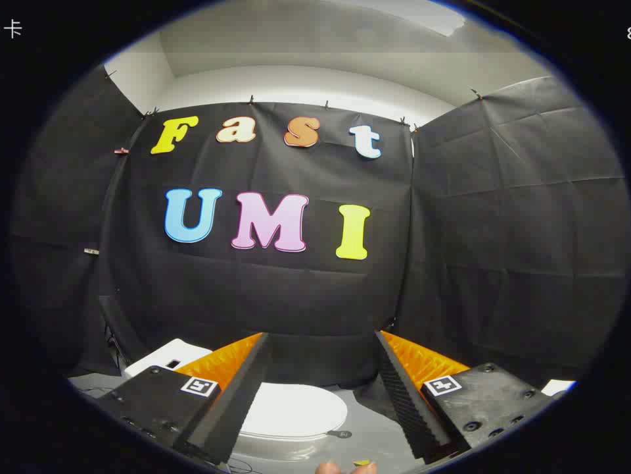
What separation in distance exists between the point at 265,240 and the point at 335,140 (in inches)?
31.16

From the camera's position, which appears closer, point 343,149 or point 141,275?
point 141,275

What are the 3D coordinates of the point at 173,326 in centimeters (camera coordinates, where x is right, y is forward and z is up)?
(-75.8, 86.3, -52.8)

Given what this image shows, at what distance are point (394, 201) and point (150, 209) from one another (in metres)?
1.393

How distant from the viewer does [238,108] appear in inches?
45.36

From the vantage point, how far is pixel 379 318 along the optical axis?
1067 millimetres

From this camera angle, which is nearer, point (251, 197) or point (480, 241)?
point (480, 241)

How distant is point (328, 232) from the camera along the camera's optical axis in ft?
3.536

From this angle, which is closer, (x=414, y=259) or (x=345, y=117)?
(x=414, y=259)

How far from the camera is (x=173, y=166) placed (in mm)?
1004

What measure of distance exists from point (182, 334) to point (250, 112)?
1.567 meters

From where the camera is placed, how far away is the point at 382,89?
1.437 metres

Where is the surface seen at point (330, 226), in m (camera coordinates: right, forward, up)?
(0.074, 1.083, 0.059)

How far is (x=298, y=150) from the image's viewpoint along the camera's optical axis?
3.772 ft

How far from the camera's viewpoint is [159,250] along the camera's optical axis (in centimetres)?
91.3

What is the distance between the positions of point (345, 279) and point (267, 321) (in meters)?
0.456

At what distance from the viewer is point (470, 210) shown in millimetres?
826

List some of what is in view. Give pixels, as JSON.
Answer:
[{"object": "small dark tag", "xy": [340, 434]}, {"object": "grey floor", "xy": [373, 434]}]
